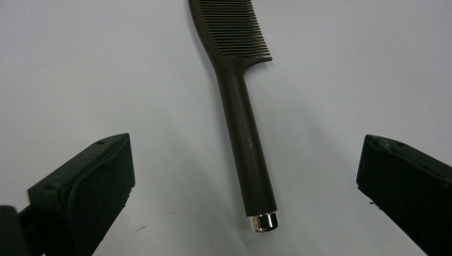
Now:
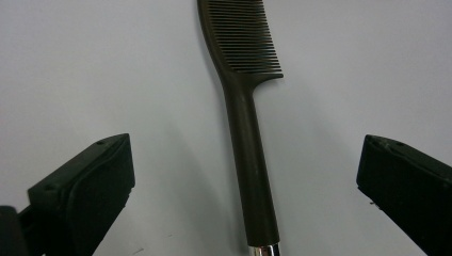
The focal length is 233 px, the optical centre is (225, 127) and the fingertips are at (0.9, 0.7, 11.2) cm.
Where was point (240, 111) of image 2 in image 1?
[232, 90]
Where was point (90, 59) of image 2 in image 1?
[88, 54]
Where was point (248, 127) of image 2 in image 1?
[241, 105]
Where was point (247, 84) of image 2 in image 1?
[238, 66]
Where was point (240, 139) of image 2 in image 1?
[233, 116]
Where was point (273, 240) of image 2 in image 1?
[270, 208]
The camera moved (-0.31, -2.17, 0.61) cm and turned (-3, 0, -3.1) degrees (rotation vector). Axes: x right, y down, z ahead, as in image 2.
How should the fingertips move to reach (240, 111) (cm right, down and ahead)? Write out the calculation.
In image 1: (232, 90)
Lens distortion: small
Corrected for the turn = (232, 90) rotated by (3, 0, 3.1) degrees = (234, 78)
Disparity in y = 78 - 111 = -33 px
Pixels from centre = 78 - 127 = -49 px
Depth = (focal length × move down - pixels from centre × move ahead) / disparity = (233 × (-2.17) - (-49) × 0.61) / (-33) = (-505.61 - (-29.89)) / (-33) = -475.72 / (-33) = 14.4 cm
Right of the camera = (x - centre x) × depth / focal length = (240 - 225) × 14.4 / 233 = 0.9 cm
Down from the camera = (y - centre y) × depth / focal length = (111 - 127) × 14.4 / 233 = -1.0 cm
From the fingertips = (right, down, depth) - fingertips = (0.9, -1.0, 14.4) - (0.9, 0.7, 11.2) = (0.0, -1.7, 3.2) cm
Between the fingers? no
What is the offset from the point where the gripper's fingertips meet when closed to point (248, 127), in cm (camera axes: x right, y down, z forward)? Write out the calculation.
In image 1: (241, 105)
Lens distortion: small
Corrected for the turn = (241, 105) rotated by (3, 0, 3.1) degrees = (243, 94)
Disparity in y = 94 - 127 = -33 px
Pixels from centre = 94 - 127 = -33 px
Depth = (focal length × move down - pixels from centre × move ahead) / disparity = (233 × (-2.17) - (-33) × 0.61) / (-33) = (-505.61 - (-20.13)) / (-33) = -485.48 / (-33) = 14.7 cm
Right of the camera = (x - centre x) × depth / focal length = (248 - 225) × 14.7 / 233 = 1.5 cm
Down from the camera = (y - centre y) × depth / focal length = (127 - 127) × 14.7 / 233 = 0.0 cm
From the fingertips = (right, down, depth) - fingertips = (1.5, 0.0, 14.7) - (0.9, 0.7, 11.2) = (0.6, -0.7, 3.5) cm
Between the fingers? no
